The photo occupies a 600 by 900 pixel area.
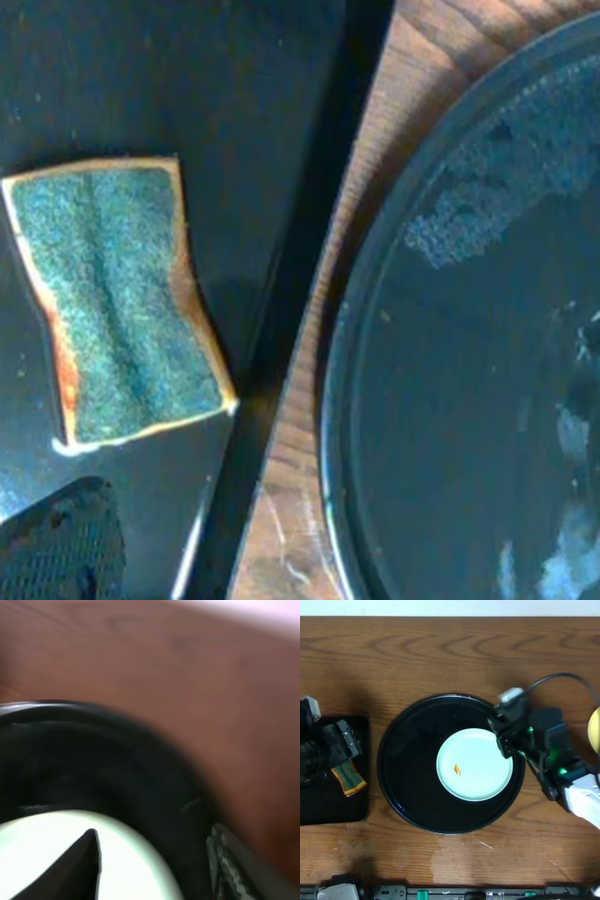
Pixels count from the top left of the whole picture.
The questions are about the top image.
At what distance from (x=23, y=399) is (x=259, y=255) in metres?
0.094

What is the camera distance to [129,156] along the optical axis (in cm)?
26.9

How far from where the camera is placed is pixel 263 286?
0.930ft

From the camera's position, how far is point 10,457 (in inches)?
10.72

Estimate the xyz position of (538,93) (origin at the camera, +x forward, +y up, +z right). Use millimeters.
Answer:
(294, 88, 101)

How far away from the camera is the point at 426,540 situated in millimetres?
306

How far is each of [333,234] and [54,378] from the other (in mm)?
111

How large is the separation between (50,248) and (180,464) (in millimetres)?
93

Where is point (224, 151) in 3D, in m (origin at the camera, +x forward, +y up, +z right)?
(0.276, 0.055, -0.027)

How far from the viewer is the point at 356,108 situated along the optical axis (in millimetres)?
263

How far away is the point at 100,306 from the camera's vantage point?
252mm

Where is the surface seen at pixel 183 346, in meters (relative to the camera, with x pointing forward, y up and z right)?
(0.264, -0.016, -0.039)

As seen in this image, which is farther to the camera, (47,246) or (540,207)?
(540,207)

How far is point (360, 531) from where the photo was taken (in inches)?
11.71

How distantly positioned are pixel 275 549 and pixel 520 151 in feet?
0.623

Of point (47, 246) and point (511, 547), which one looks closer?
point (47, 246)

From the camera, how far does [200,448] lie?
0.285m

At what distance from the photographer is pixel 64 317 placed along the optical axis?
251mm

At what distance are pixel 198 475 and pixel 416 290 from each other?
109 millimetres

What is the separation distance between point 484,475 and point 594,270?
0.336 feet
